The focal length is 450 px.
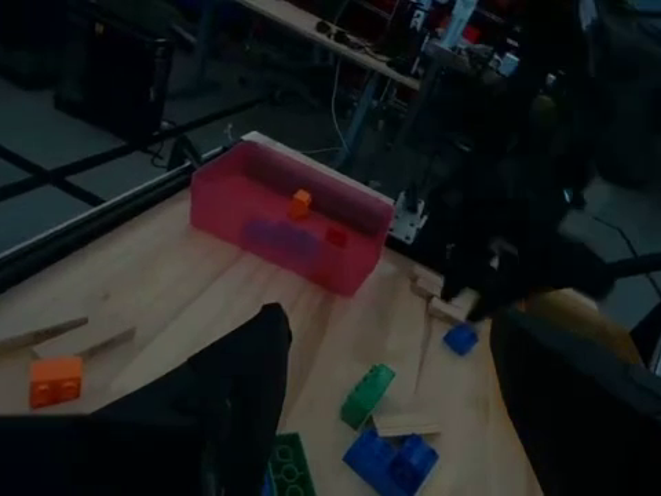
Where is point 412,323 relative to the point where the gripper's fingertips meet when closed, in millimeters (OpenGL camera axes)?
(92, -79, -475)

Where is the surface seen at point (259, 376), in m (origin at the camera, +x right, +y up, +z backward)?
(-0.013, -0.023, -0.080)

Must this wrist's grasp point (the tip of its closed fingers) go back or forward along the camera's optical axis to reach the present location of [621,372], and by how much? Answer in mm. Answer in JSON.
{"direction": "back", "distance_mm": 40}

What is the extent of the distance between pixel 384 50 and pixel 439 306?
252.7 cm

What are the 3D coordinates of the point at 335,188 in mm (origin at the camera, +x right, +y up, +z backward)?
(9, 94, -702)

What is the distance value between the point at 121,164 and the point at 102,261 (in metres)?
1.967

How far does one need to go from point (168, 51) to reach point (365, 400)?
7.731 feet

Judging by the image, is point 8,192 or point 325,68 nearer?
point 8,192

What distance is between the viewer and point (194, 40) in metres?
3.466

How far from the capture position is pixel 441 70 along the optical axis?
2463 mm

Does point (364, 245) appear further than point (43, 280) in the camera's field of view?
Yes

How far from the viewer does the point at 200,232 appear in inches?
22.81

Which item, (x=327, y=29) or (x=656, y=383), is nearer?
(x=656, y=383)

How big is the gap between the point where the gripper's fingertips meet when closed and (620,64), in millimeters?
368

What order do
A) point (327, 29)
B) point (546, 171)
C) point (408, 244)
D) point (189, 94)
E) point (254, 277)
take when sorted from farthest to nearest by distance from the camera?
point (189, 94) > point (327, 29) > point (408, 244) > point (254, 277) > point (546, 171)

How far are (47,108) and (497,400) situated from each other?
8.753 feet

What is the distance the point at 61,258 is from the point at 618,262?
2.379ft

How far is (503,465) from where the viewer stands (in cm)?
44.5

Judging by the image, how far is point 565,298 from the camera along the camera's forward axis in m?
0.684

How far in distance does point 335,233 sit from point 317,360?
23.7cm

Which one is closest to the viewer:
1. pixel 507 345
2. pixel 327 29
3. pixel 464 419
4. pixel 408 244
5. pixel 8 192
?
pixel 507 345

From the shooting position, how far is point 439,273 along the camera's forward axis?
0.715 meters

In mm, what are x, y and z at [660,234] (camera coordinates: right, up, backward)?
(3001, 120, -3858)

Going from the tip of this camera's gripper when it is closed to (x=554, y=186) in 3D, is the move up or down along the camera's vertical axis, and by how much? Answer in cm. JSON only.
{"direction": "up", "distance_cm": 7.2}

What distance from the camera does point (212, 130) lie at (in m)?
2.892

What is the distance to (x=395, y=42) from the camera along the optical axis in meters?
2.850

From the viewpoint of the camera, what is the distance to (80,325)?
0.407 metres
